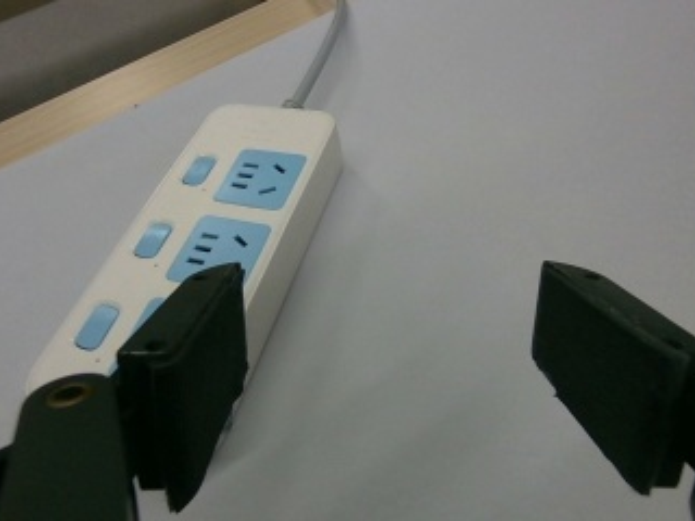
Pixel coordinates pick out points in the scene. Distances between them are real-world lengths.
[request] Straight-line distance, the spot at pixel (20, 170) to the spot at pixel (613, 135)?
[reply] It comes to 34.5 centimetres.
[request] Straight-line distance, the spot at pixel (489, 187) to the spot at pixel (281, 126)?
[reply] It comes to 10.7 centimetres.
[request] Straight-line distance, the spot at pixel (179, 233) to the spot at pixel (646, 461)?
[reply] It comes to 17.9 centimetres.
